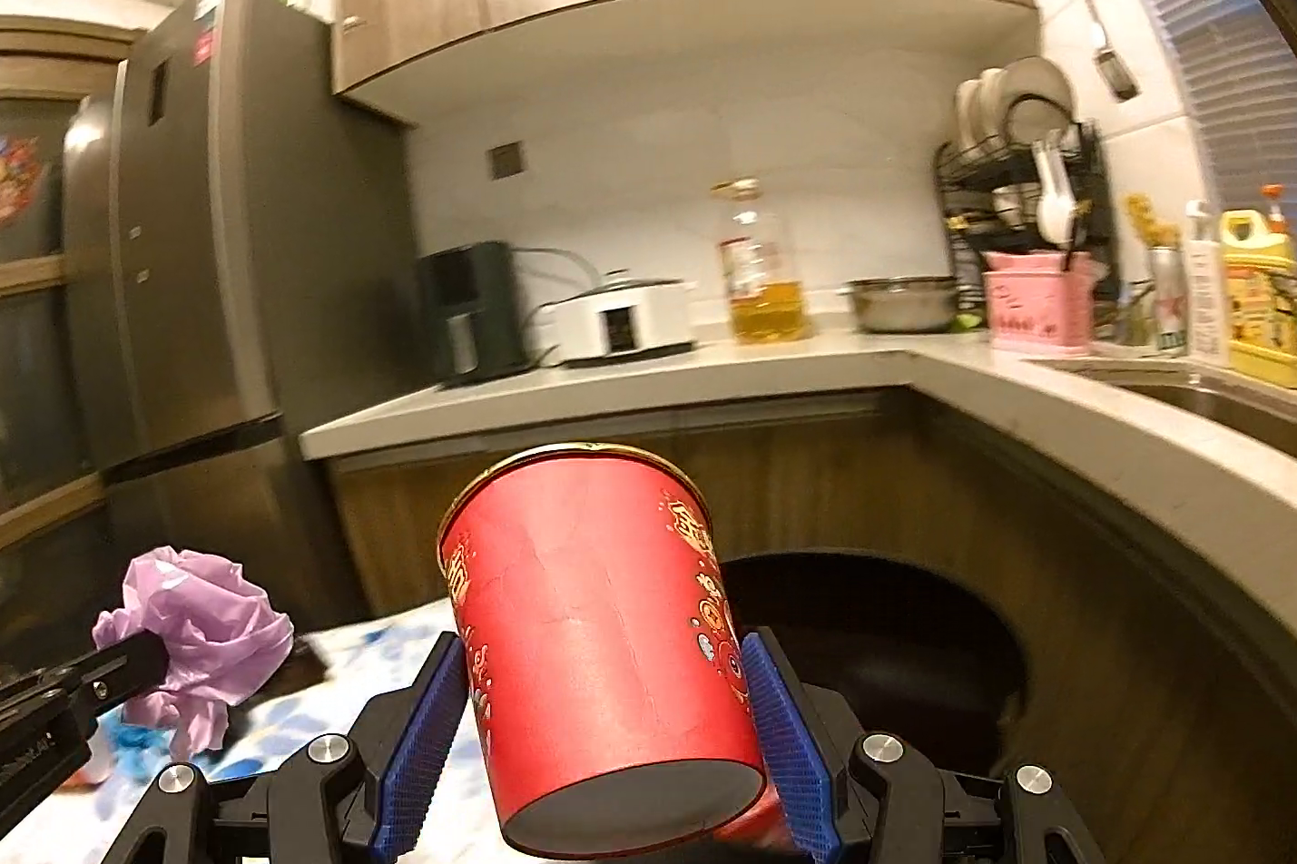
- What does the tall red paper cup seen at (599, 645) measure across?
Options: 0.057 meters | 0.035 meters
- 0.057 meters
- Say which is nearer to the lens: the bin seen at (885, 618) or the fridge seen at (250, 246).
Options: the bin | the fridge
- the bin
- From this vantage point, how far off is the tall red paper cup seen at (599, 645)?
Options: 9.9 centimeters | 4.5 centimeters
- 9.9 centimeters
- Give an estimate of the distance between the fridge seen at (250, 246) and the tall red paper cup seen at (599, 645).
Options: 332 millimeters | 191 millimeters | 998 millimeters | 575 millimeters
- 998 millimeters
